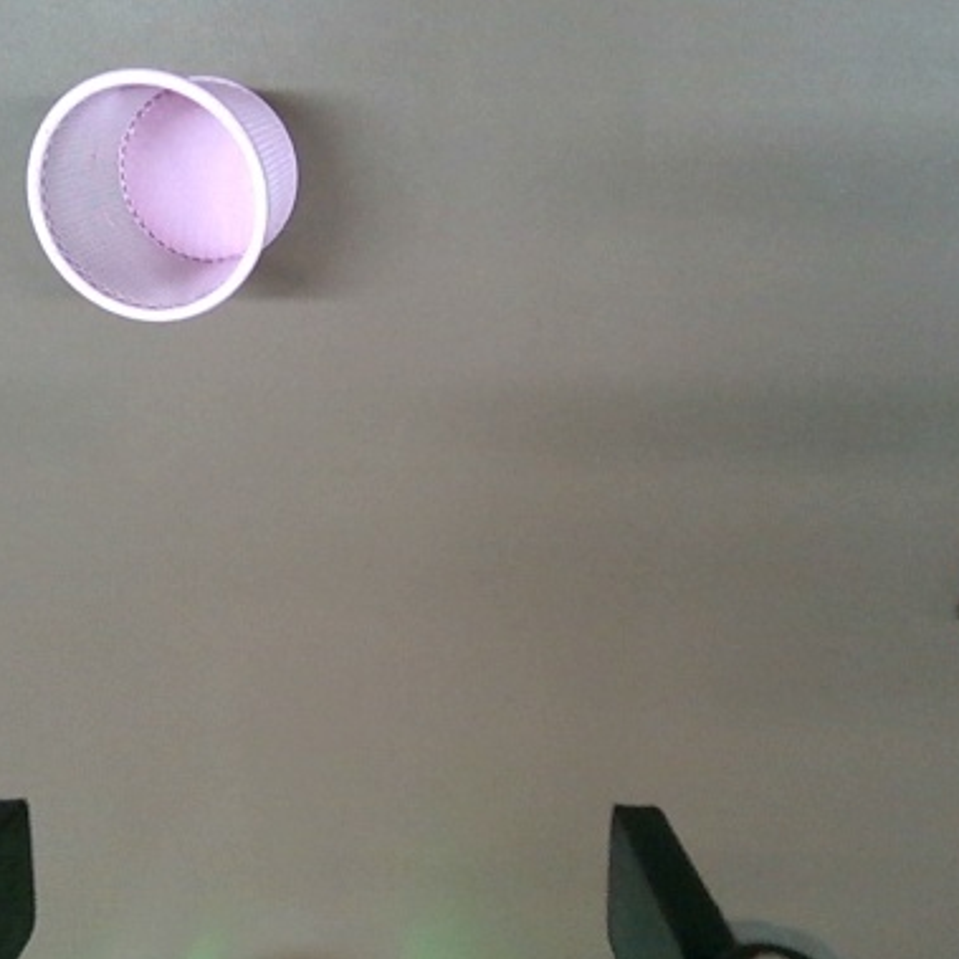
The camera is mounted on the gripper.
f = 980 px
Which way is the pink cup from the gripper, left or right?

The answer is left.

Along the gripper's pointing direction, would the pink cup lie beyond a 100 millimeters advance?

Yes.

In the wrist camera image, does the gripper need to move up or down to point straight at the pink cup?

Up, in its own frame.

